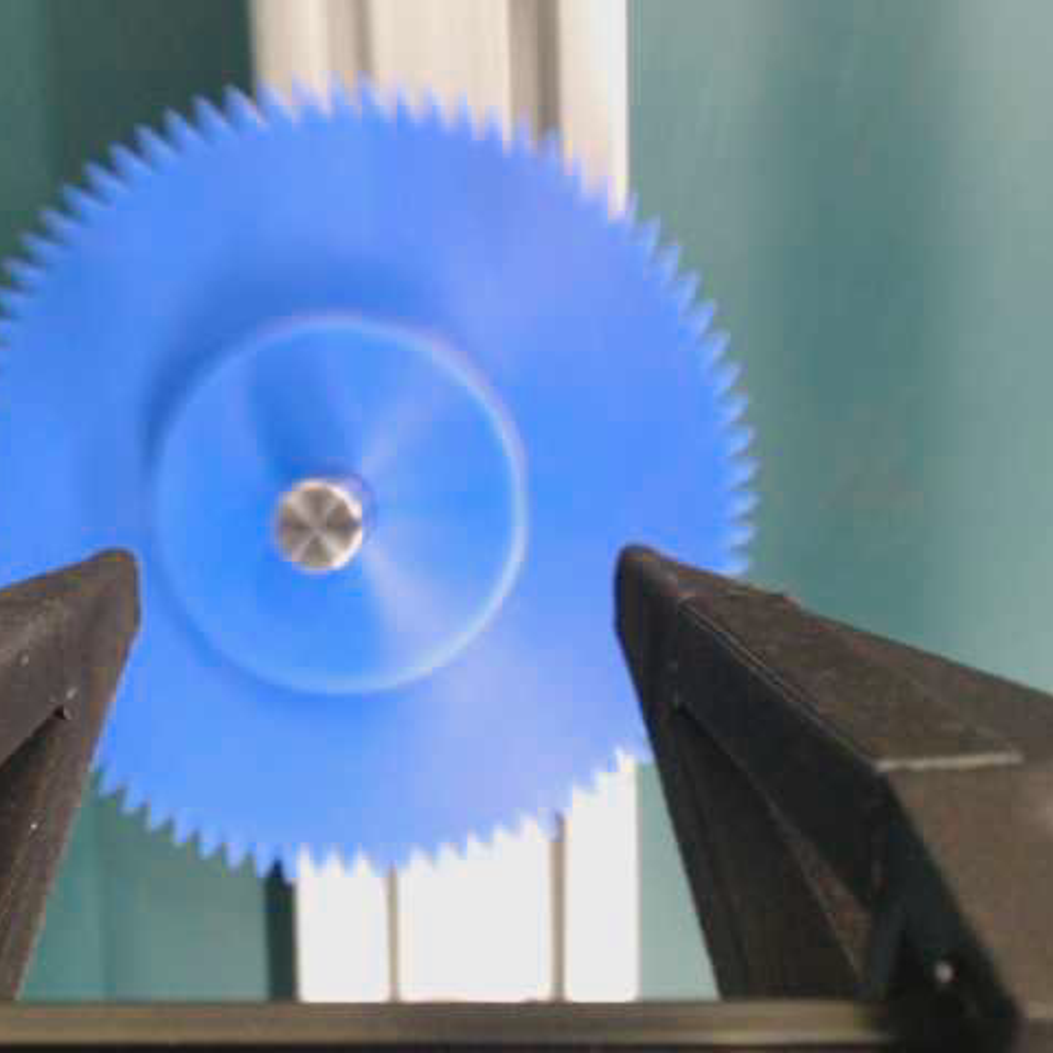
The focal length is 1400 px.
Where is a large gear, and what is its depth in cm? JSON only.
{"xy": [356, 494], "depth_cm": 17.5}
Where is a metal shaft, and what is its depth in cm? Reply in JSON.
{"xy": [319, 527], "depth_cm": 17.4}
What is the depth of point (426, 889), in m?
0.23
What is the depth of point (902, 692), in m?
0.11
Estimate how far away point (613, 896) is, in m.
0.23
